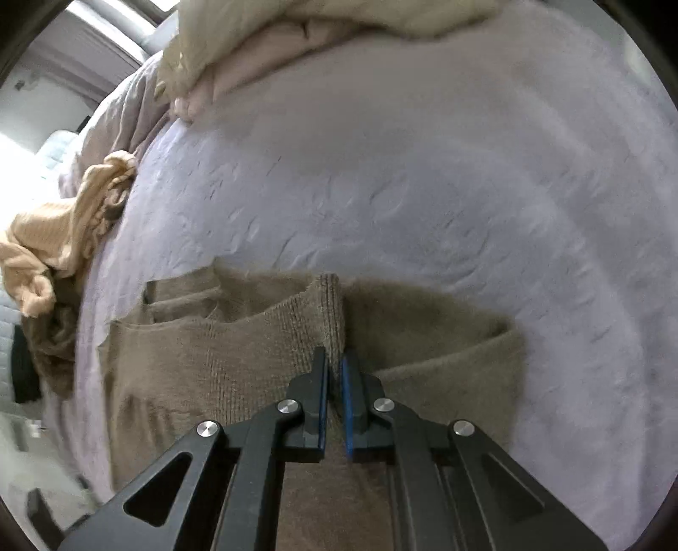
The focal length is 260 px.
pixel (221, 203) or pixel (455, 394) nearer camera: pixel (455, 394)
estimated depth of pixel (412, 179) (centimeters): 15.1
distant one of pixel (359, 420), pixel (302, 127): pixel (302, 127)
pixel (498, 308) range from camera (centimeters): 12.0
measured depth of pixel (373, 112) (centimeters): 17.6
